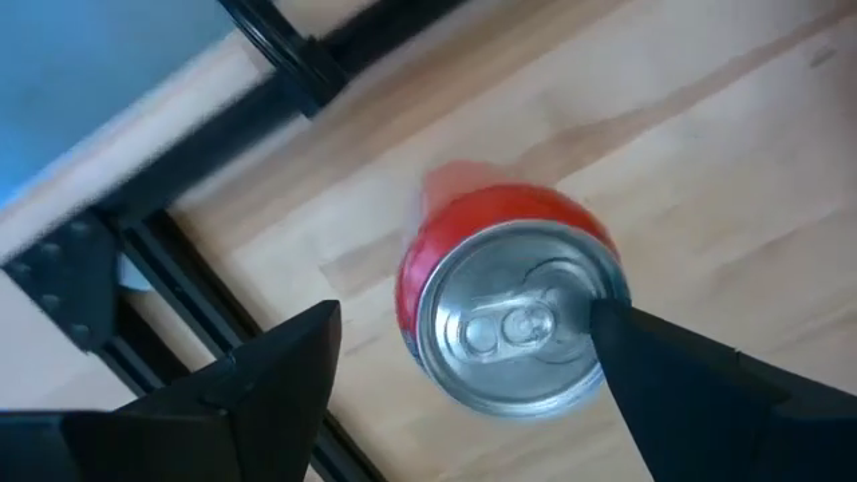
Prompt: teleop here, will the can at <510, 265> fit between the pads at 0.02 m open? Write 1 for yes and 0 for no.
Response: 0

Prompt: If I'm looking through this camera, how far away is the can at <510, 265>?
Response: I'd estimate 0.102 m.

